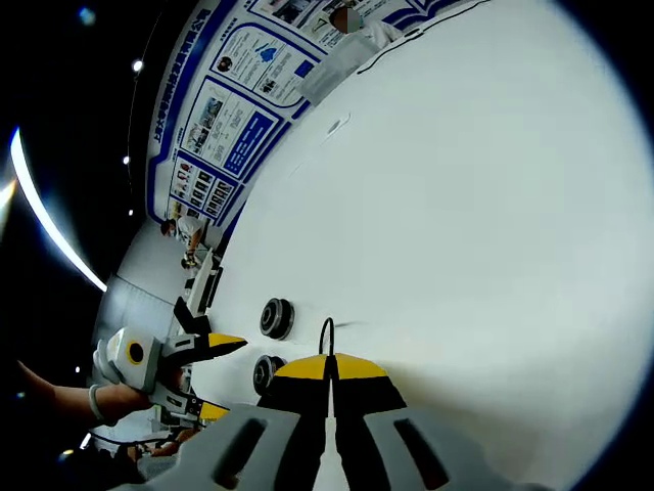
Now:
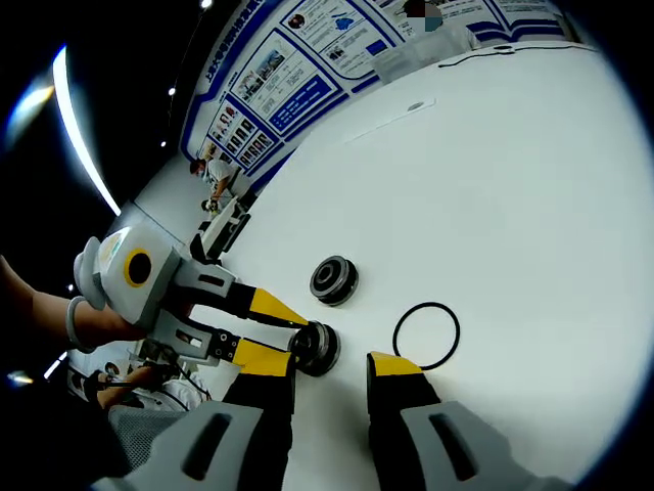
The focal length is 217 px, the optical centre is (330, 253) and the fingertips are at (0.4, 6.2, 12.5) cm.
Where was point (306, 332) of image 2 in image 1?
[260, 365]
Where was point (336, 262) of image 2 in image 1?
[273, 304]
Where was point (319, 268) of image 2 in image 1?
[263, 311]
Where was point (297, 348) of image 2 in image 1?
[257, 380]
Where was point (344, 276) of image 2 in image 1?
[280, 314]
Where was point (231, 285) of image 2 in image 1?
[194, 340]
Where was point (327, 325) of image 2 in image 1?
[275, 356]
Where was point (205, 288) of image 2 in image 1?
[182, 349]
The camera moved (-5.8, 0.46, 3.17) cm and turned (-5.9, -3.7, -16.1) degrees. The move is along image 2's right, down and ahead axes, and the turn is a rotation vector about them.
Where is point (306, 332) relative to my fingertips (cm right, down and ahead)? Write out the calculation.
In image 1: (260, 365)
Lens distortion: too large to triangulate
Depth ≈ 15.7 cm
Right of the camera ≈ -1.9 cm
Down from the camera ≈ 6.1 cm
Offset = (right, down, depth) − fingertips = (-1.9, 6.1, 15.7) − (0.4, 6.2, 12.5) = (-2.3, -0.1, 3.2) cm
Is that point where the fingertips would close? no
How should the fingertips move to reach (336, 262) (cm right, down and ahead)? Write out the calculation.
In image 1: (273, 304)
Lens distortion: small
With the camera's turn undone = (273, 304) rotated by (5.9, 3.7, 16.1) degrees = (280, 265)
Disparity in x = 280 − 336 = -56 px
Pixels from centre = 280 − 330 = -50 px
Depth = (focal length × move right − pixels from centre × move ahead) ÷ disparity = (217 × (-5.8) − (-50) × 3.17) ÷ (-56) = (-1258.6 − (-158.5)) ÷ (-56) = -1100.1 ÷ (-56) = 19.6 cm
Right of the camera = (x − centre x) × depth ÷ focal length = (336 − 330) × 19.6 ÷ 217 = 0.5 cm
Down from the camera = (y − centre y) × depth ÷ focal length = (262 − 253) × 19.6 ÷ 217 = 0.8 cm
Offset = (right, down, depth) − fingertips = (0.5, 0.8, 19.6) − (0.4, 6.2, 12.5) = (0.1, -5.4, 7.1) cm
Is that point where the fingertips would close? no
